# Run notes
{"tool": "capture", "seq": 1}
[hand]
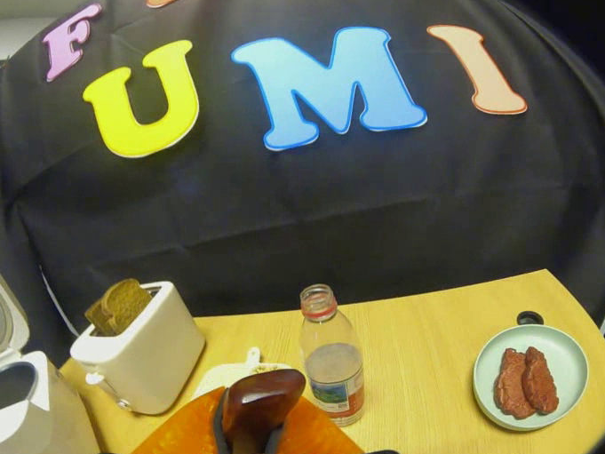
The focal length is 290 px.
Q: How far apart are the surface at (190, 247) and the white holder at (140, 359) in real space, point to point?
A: They're about 37.7cm apart.
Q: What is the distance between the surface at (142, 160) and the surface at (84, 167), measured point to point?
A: About 18.6cm.
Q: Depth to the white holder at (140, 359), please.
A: It's about 30.0cm away.
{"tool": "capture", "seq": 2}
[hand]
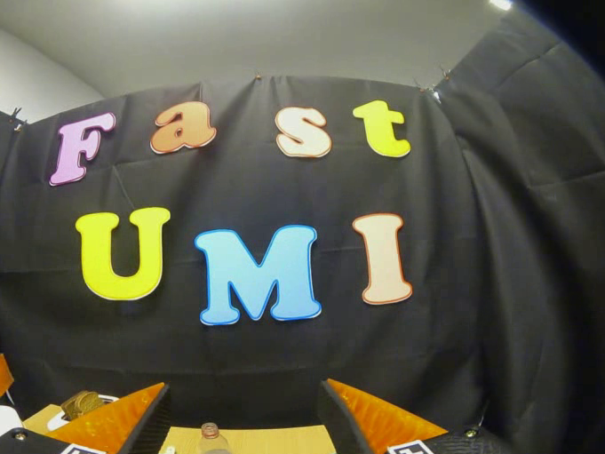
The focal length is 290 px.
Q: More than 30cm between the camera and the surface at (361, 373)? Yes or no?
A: yes
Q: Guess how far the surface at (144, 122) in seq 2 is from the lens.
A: Maybe 92.2cm.
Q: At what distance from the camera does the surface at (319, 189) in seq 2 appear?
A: About 93.9cm from the camera.
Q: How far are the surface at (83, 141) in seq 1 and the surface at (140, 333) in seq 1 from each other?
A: Roughly 60.5cm in a straight line.
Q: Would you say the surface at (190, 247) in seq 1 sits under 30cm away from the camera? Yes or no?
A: no
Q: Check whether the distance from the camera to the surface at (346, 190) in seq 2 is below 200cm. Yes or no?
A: yes
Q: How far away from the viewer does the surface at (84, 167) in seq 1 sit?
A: Somewhere near 57.8cm.
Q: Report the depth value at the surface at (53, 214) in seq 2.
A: Roughly 71.3cm.
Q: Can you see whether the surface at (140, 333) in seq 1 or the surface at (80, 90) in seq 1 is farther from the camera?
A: The surface at (80, 90) in seq 1 is further.
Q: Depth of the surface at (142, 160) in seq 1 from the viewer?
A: 58.7cm from the camera.
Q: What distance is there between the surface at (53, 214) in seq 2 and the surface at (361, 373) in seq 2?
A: Just about 120.2cm.
